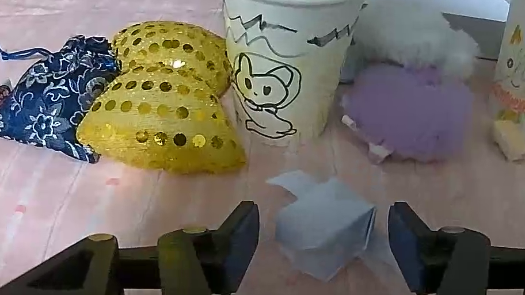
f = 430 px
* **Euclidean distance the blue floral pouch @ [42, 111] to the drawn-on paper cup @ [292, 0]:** 5.7 inches
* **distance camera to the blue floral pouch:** 7.5 inches
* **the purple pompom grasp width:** 2.7 inches
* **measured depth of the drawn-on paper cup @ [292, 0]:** 6.7 inches
